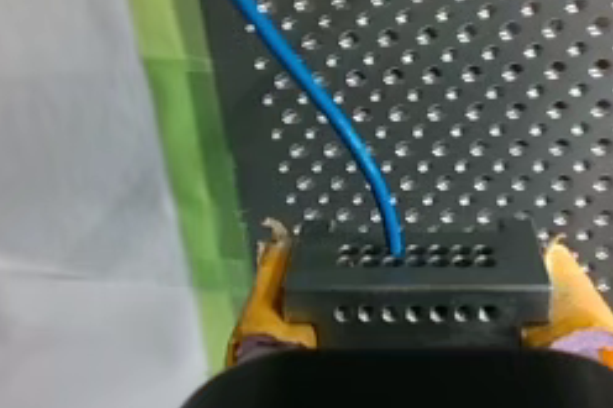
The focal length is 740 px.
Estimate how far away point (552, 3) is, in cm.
33.8
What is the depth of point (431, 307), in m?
0.119
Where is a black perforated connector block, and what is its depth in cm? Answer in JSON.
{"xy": [453, 295], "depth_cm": 11.7}
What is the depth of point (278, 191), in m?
0.421
